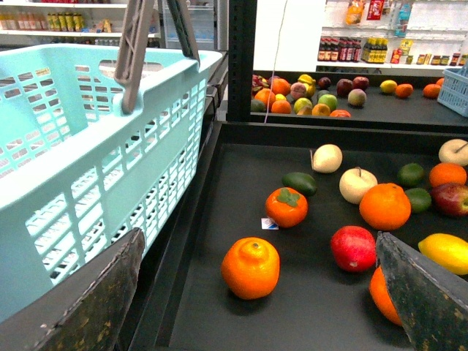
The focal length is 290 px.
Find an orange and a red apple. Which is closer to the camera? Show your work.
Orange: at (251, 262), depth: about 44.8 cm
Red apple: at (449, 197), depth: about 65.1 cm
Compare the depths: 44.8 < 65.1
Closer to the camera: orange
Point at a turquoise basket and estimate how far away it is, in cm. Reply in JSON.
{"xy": [118, 179], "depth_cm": 24.9}
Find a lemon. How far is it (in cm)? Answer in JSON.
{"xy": [446, 248], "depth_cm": 50.8}
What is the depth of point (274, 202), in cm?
61.8
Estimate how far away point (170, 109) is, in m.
0.316
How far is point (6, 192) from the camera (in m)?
0.140
